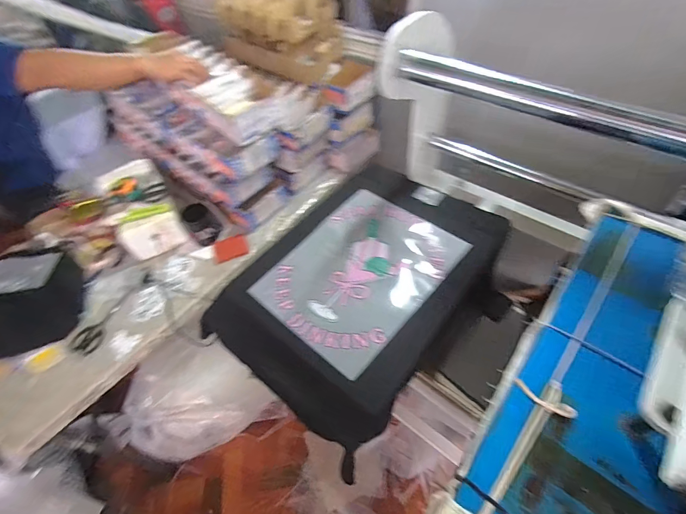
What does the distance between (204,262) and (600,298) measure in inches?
34.19

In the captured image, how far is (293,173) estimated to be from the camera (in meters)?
1.016

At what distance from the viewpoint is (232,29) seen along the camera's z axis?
42.53 inches

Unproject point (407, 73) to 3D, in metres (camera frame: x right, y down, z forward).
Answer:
(0.123, -0.352, 0.658)

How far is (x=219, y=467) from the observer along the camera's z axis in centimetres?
128.7

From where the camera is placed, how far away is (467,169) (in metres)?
0.998

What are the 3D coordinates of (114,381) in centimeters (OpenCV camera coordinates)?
(-52.3, 28.5, 78.5)

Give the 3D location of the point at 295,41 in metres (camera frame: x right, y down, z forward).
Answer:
(-0.132, -0.605, 0.962)

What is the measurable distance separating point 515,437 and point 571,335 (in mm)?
170

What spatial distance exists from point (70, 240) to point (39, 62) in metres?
0.462

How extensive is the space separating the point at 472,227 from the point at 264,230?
56.5 cm

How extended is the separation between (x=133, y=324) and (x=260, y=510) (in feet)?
2.730

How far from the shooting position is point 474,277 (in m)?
0.684

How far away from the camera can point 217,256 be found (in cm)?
93.5

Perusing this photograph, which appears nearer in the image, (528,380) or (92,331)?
(528,380)

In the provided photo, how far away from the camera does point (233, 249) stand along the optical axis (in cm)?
95.1

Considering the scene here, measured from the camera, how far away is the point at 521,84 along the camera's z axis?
2.076 ft

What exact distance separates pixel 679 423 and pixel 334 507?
3.823ft

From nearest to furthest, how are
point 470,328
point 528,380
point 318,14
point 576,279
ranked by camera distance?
point 528,380
point 576,279
point 470,328
point 318,14

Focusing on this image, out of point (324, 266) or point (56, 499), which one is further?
point (56, 499)

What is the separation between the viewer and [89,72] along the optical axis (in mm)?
1018

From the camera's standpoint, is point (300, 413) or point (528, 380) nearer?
point (528, 380)

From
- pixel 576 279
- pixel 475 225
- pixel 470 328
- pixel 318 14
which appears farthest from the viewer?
pixel 318 14
